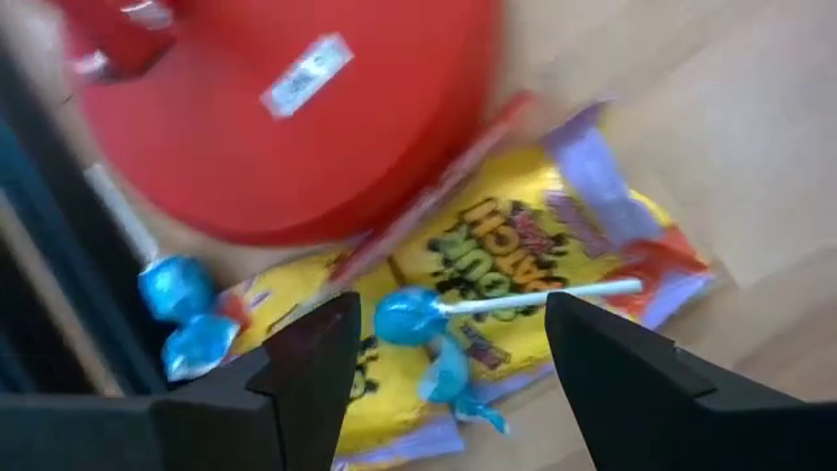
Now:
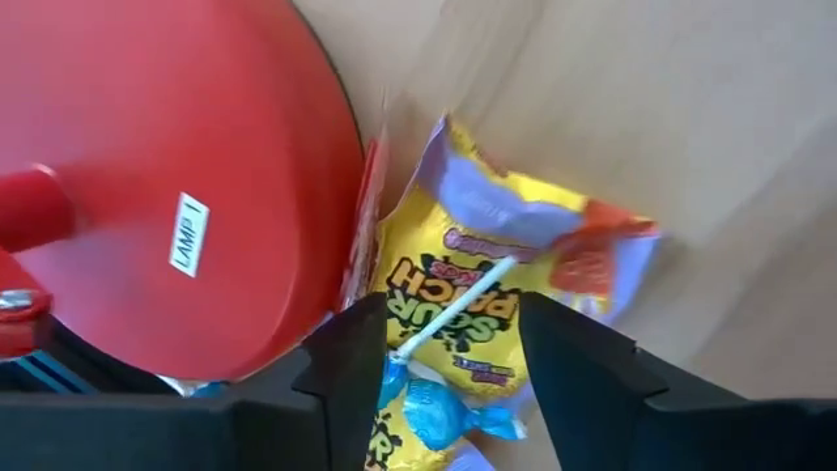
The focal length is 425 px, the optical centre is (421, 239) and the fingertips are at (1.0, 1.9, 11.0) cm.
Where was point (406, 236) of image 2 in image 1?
[502, 180]
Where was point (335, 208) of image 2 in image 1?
[454, 124]
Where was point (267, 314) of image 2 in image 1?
[337, 187]
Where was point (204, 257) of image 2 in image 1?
[312, 102]
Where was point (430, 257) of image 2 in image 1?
[521, 205]
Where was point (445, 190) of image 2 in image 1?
[571, 153]
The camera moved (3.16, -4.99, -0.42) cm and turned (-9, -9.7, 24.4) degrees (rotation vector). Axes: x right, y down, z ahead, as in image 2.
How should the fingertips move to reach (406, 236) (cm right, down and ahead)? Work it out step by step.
Match in image 1: (502, 180)
Lens distortion: small
With the camera's turn undone = (502, 180) rotated by (9, 9.7, -24.4) degrees = (533, 60)
Parallax in y = 60 - 236 = -176 px
Pixels from centre = 60 - 239 = -179 px
Depth = (focal length * move down - pixels from centre * move ahead) / parallax = (425 * (-4.99) - (-179) * (-0.42)) / (-176) = (-2120.75 - 75.18) / (-176) = -2195.93 / (-176) = 12.5 cm
Right of the camera = (x - centre x) * depth / focal length = (406 - 421) * 12.5 / 425 = -0.4 cm
Down from the camera = (y - centre y) * depth / focal length = (236 - 239) * 12.5 / 425 = -0.1 cm
Offset = (right, down, depth) - fingertips = (-0.4, -0.1, 12.5) - (1.0, 1.9, 11.0) = (-1.4, -2.0, 1.5) cm
Between the fingers? no
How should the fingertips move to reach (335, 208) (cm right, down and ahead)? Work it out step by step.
Match in image 1: (454, 124)
Lens distortion: small
With the camera's turn undone = (454, 124) rotated by (9, 9.7, -24.4) degrees = (460, 28)
Parallax in y = 28 - 208 = -180 px
Pixels from centre = 28 - 239 = -211 px
Depth = (focal length * move down - pixels from centre * move ahead) / parallax = (425 * (-4.99) - (-211) * (-0.42)) / (-180) = (-2120.75 - 88.62) / (-180) = -2209.37 / (-180) = 12.3 cm
Right of the camera = (x - centre x) * depth / focal length = (335 - 421) * 12.3 / 425 = -2.5 cm
Down from the camera = (y - centre y) * depth / focal length = (208 - 239) * 12.3 / 425 = -0.9 cm
Offset = (right, down, depth) - fingertips = (-2.5, -0.9, 12.3) - (1.0, 1.9, 11.0) = (-3.5, -2.8, 1.3) cm
Between the fingers? no
